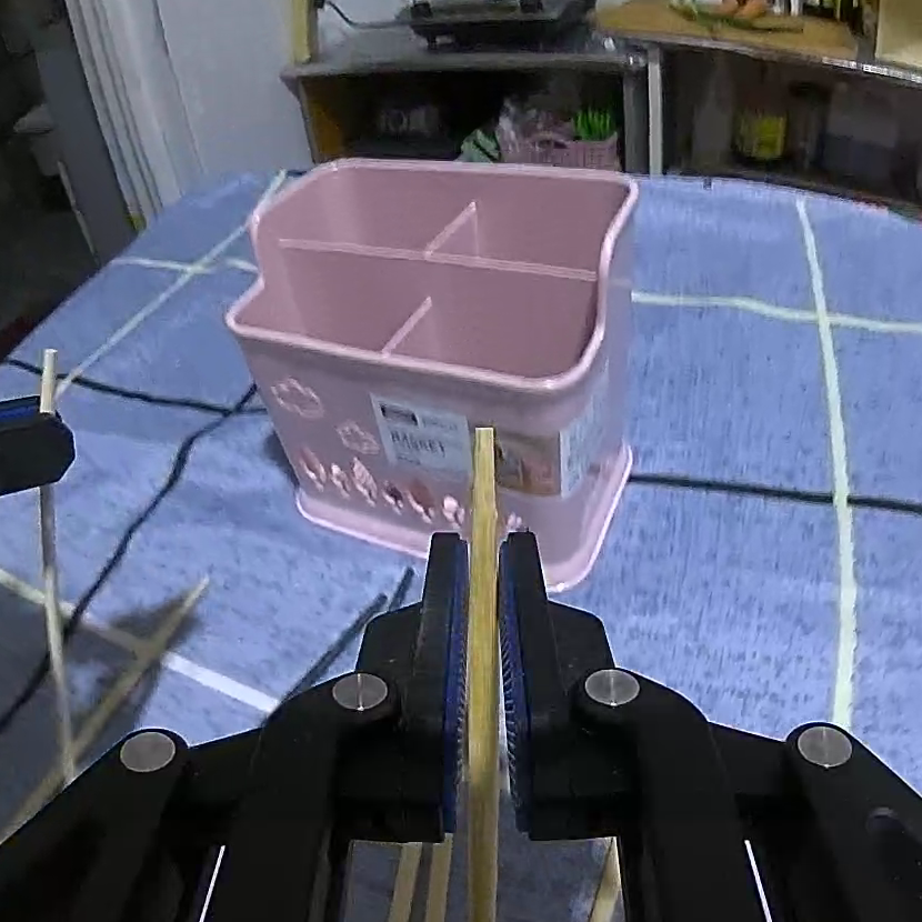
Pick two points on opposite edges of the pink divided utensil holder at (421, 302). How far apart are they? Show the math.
Actual size ≈ 16.9 cm
Edge pixels: (422, 554), (437, 163)
Apparent size = sqrt((437 - 422)^2 + (554 - 163)^2) = 391 px
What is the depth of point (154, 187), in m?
1.194
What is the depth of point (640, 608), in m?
0.257
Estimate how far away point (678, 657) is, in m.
0.239
